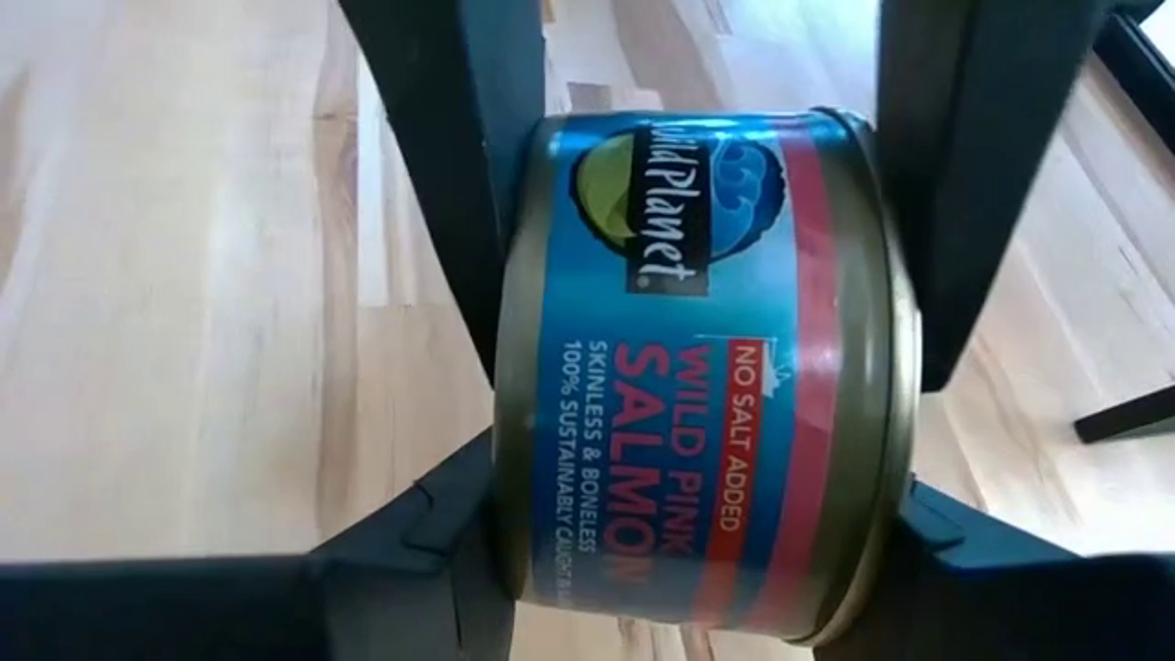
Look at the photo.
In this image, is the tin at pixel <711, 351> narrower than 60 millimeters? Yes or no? Yes.
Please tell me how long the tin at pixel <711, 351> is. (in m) 0.065 meters.
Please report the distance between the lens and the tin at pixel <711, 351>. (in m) 0.063 meters.
